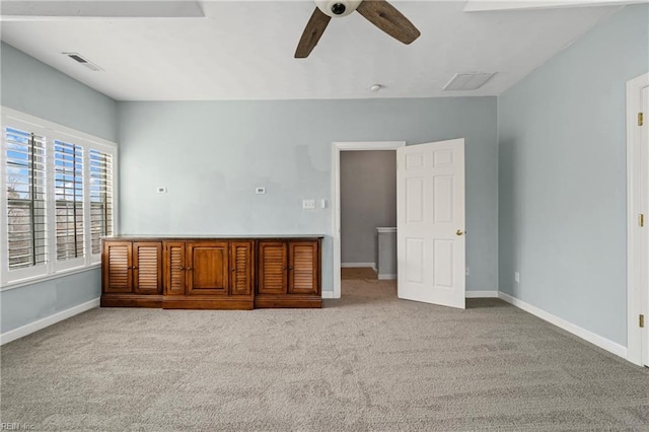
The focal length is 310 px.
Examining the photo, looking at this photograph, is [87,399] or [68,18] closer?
[87,399]

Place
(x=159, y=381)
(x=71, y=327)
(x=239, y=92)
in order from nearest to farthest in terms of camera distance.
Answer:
(x=159, y=381) < (x=71, y=327) < (x=239, y=92)

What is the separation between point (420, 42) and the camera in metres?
2.84

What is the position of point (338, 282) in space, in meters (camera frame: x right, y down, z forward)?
(0.19, 0.91, 4.31)

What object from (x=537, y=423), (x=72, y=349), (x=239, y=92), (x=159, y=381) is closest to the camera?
(x=537, y=423)

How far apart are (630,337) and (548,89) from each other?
2403 mm

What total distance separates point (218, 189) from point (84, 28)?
216 cm

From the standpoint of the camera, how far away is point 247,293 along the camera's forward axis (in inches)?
148

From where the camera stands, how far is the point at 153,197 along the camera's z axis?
4.35 meters

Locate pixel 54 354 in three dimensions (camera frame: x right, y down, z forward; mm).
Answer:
(-2224, 1139, 2578)

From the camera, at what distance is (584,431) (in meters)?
1.67

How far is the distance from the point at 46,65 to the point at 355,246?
220 inches

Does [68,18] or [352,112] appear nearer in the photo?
[68,18]

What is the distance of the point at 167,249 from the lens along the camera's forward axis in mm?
3811

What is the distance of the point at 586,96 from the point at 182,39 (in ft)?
11.9

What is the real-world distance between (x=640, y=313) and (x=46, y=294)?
531 centimetres

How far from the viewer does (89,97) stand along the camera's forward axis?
3844 millimetres

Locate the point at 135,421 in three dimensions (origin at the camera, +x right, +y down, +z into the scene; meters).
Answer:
(-1.06, 1.15, 1.75)

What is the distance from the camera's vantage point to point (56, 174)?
3361 millimetres

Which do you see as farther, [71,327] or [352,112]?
[352,112]

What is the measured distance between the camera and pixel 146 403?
1.92 m

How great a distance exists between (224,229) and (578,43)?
436 cm

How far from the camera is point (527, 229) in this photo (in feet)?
12.0
